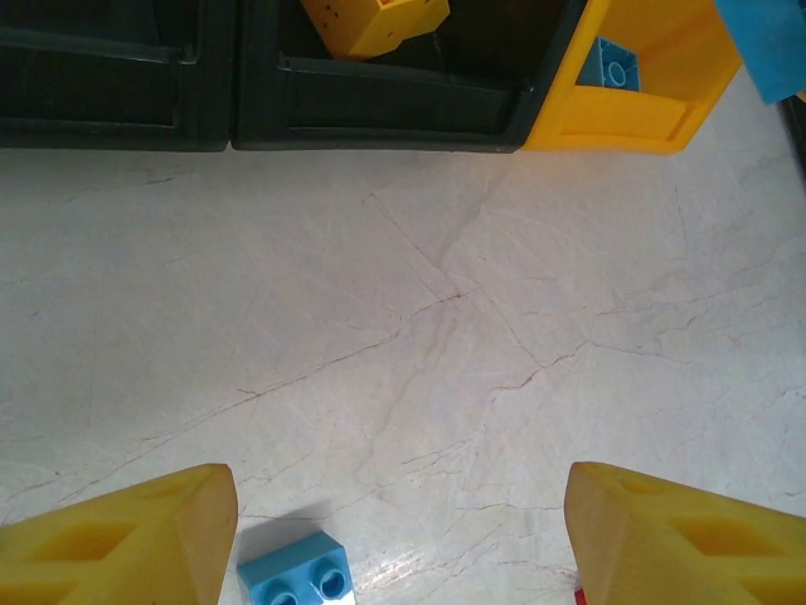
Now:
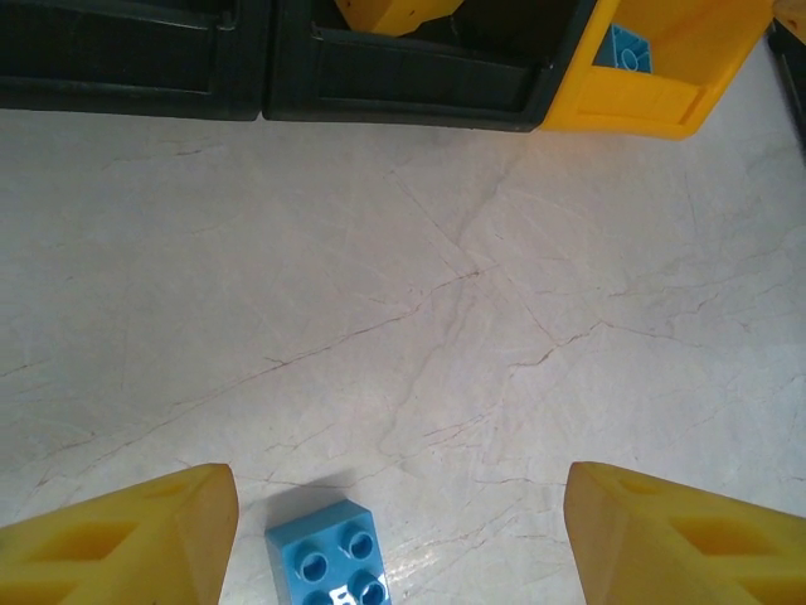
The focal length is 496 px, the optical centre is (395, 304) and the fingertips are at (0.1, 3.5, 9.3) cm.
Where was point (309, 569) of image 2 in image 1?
out of view
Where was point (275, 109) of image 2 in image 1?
[244, 139]
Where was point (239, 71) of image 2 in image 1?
[204, 104]
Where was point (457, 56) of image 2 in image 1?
[434, 80]
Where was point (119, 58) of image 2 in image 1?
[76, 94]
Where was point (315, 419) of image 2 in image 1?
[290, 450]
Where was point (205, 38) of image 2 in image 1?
[167, 72]
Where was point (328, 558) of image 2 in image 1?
[297, 598]
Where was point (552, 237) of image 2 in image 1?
[537, 257]
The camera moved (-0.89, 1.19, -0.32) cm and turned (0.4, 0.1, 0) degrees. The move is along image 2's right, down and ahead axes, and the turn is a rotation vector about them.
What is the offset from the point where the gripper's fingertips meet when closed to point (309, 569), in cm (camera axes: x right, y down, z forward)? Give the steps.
Same point in image 1: out of view, so can't triangulate
Depth ~ 15.0 cm
Right of the camera = (x - centre x) * depth / focal length = (309 - 395) * 15.0 / 496 = -2.6 cm
Down from the camera = (y - centre y) * depth / focal length = (569 - 304) * 15.0 / 496 = 8.0 cm
From the fingertips = (right, down, depth) - fingertips = (-2.6, 8.0, 15.0) - (0.1, 3.5, 9.3) = (-2.7, 4.5, 5.7) cm
Between the fingers? no
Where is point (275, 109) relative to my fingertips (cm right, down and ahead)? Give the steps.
Same point in image 1: (244, 139)
Lens distortion: small
Corrected for the turn = (244, 139) rotated by (-0.4, -0.1, 0) degrees = (243, 143)
Parallax in y = 143 - 109 = 34 px
Pixels from centre = 143 - 304 = -161 px
Depth = (focal length * move down - pixels from centre * move ahead) / parallax = (496 * 1.19 - (-161) * (-0.32)) / 34 = (590.24 - 51.52) / 34 = 538.72 / 34 = 15.8 cm
Right of the camera = (x - centre x) * depth / focal length = (275 - 395) * 15.8 / 496 = -3.8 cm
Down from the camera = (y - centre y) * depth / focal length = (109 - 304) * 15.8 / 496 = -6.2 cm
From the fingertips = (right, down, depth) - fingertips = (-3.8, -6.2, 15.8) - (0.1, 3.5, 9.3) = (-3.9, -9.7, 6.5) cm
Between the fingers? no
